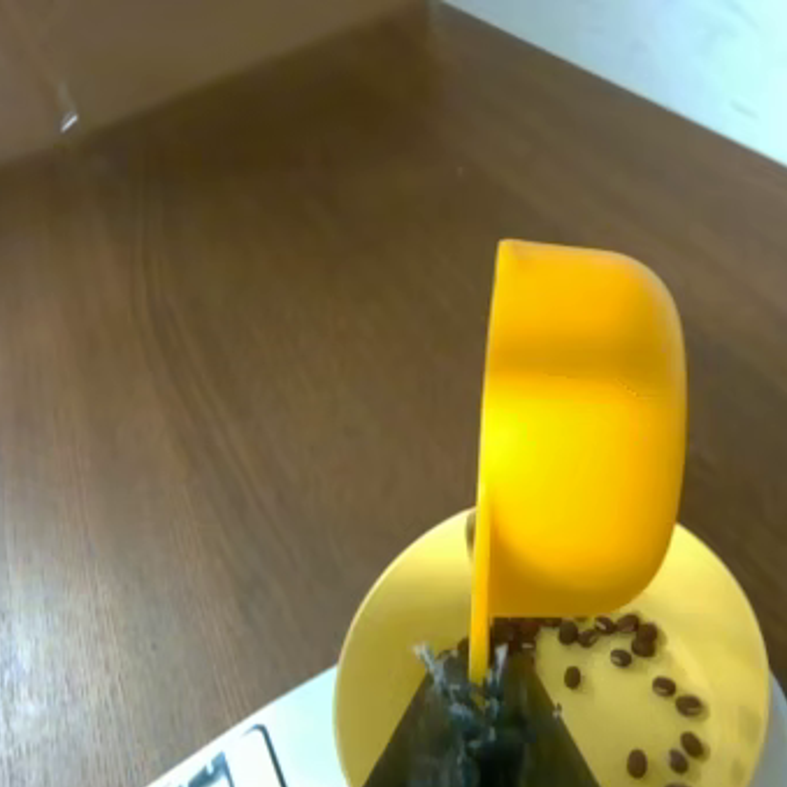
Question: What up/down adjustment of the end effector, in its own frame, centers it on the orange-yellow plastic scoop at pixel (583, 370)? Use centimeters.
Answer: up 3.5 centimeters

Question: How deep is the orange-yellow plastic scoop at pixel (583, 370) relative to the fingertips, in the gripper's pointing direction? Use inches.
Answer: 0.8 inches

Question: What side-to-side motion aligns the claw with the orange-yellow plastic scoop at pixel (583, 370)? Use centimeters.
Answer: right 1.2 centimeters

